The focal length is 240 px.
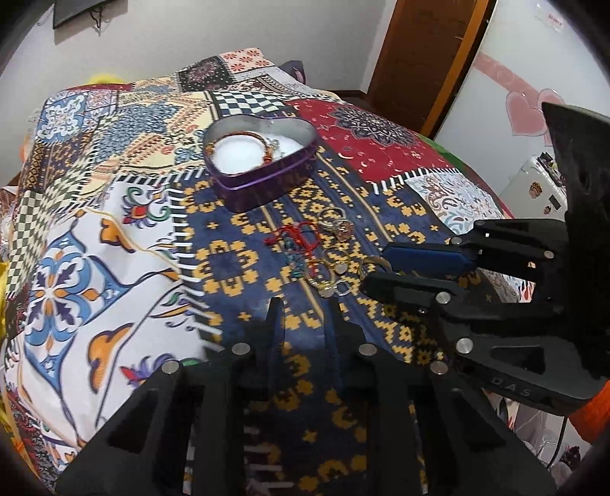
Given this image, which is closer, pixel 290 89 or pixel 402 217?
pixel 402 217

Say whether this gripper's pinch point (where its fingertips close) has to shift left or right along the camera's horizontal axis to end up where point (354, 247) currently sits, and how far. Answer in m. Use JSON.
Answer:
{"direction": "right", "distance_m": 0.034}

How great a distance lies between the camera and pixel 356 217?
17.1 cm

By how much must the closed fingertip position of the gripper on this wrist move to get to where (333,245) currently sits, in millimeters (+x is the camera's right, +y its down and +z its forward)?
(19, -35, 27)

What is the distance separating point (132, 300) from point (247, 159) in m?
0.13

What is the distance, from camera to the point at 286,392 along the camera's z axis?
0.307 ft

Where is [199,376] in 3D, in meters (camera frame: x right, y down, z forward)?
(-0.035, 0.043, 0.063)

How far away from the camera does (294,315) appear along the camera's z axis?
12.7 centimetres

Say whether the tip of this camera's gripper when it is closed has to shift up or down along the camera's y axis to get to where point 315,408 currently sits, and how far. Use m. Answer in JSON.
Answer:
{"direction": "down", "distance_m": 0.041}

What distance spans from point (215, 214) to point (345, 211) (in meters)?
0.10

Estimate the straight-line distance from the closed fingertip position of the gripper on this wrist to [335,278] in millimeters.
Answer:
27

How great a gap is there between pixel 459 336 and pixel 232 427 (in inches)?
3.41

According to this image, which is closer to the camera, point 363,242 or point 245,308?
point 245,308

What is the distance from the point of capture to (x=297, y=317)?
0.416ft

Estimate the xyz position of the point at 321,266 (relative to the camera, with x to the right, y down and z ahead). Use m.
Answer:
(0.010, 0.013, 0.148)

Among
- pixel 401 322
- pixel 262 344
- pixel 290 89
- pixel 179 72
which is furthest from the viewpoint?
pixel 179 72

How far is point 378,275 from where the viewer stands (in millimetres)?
124

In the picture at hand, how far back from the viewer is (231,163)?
0.566 ft

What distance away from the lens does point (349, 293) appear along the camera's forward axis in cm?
13.8

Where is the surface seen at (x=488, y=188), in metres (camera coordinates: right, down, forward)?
(0.259, -0.081, 0.249)

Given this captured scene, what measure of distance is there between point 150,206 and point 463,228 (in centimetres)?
25.9

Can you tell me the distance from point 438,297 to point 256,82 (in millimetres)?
613

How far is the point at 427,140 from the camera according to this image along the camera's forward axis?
29.0cm

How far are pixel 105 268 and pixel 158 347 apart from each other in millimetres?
71

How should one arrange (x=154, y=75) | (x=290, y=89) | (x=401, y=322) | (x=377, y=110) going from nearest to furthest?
(x=401, y=322) → (x=290, y=89) → (x=154, y=75) → (x=377, y=110)

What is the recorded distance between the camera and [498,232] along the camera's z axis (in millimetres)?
109

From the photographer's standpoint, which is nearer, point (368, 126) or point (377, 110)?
point (368, 126)
